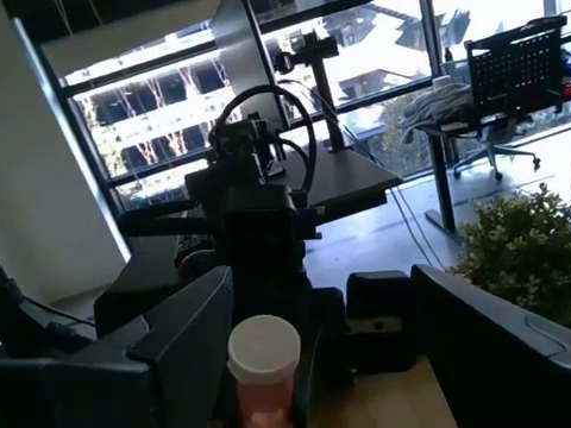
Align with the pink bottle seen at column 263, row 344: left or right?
Left.

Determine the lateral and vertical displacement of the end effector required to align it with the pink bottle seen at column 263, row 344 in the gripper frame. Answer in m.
Left: 0.021 m; down: 0.039 m.

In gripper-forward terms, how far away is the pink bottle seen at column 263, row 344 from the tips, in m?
Approx. 0.019 m.

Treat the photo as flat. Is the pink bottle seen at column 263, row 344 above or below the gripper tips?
Below.

